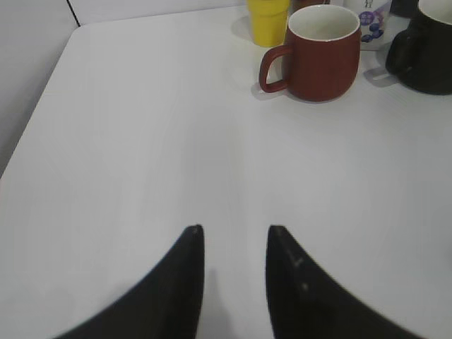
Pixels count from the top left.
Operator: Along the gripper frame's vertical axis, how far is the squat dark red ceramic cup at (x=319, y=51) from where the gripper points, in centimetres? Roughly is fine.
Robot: up 5 centimetres
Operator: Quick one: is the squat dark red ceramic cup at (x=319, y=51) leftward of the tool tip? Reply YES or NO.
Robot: NO
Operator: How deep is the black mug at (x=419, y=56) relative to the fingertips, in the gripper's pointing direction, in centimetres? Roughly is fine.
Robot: about 30 centimetres
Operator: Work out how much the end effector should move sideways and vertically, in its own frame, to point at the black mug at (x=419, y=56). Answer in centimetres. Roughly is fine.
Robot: right 21 centimetres / up 4 centimetres
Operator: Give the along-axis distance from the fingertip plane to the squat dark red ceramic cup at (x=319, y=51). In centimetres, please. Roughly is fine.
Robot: about 28 centimetres
